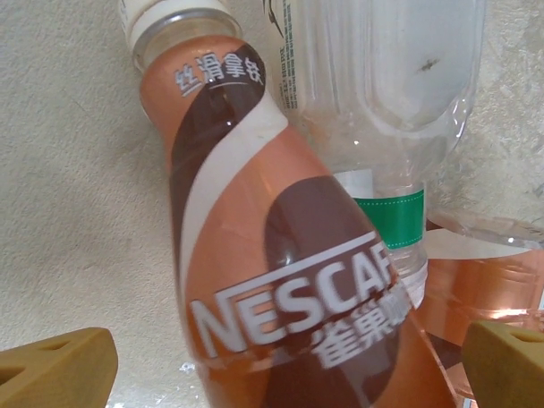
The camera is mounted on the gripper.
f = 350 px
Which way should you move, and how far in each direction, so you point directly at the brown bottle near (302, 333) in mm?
3 millimeters to the right / 22 millimeters up
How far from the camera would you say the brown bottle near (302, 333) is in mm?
67 millimeters
